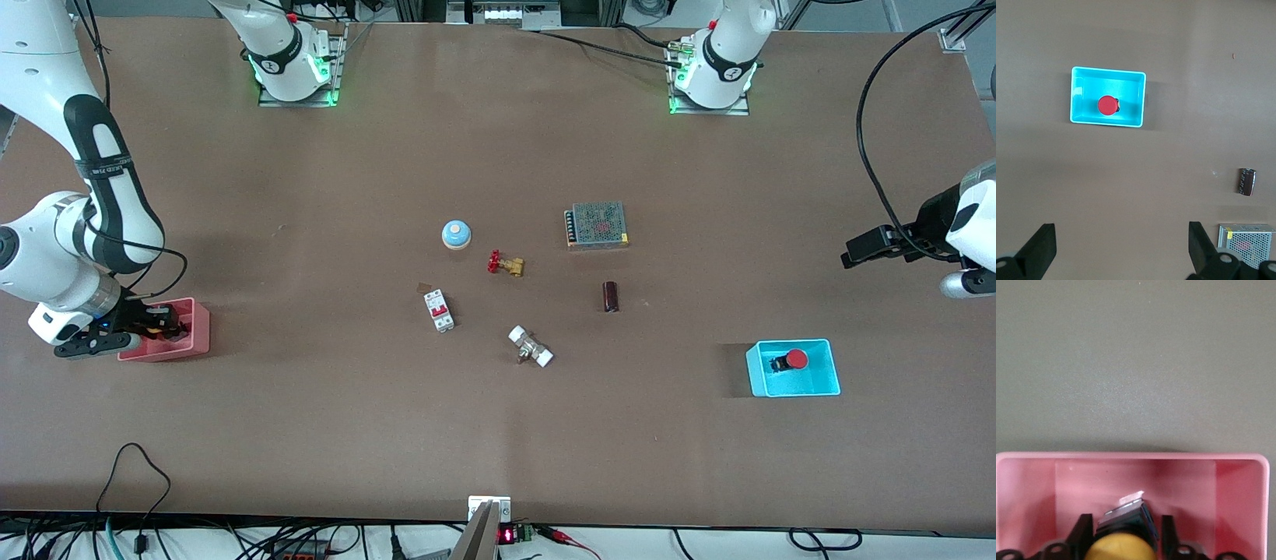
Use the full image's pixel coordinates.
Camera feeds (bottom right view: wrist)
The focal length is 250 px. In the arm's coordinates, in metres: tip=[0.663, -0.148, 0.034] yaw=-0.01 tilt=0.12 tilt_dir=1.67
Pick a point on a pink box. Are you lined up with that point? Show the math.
Pink box: pixel (1130, 456)
Going straight down, the gripper lands at: (1128, 530)
Error right in the image: about 0.003 m
Error up in the image: about 0.050 m
Image right, in the arm's axes = (cos(yaw), sin(yaw)) = (cos(-0.01), sin(-0.01)) = (1.000, -0.010)
Image up, in the arm's axes = (-sin(yaw), cos(yaw)) = (0.010, 1.000)
Move = error right * image right + error up * image up = 0.003 * (1.000, -0.010) + 0.050 * (0.010, 1.000) = (0.004, 0.050) m
New position = tip + move = (0.663, -0.148) + (0.004, 0.050) = (0.667, -0.098) m
Length of the move = sqrt(0.004^2 + 0.050^2) = 0.050 m
Lined up (within 0.02 m)? 0.050 >= 0.02, so no
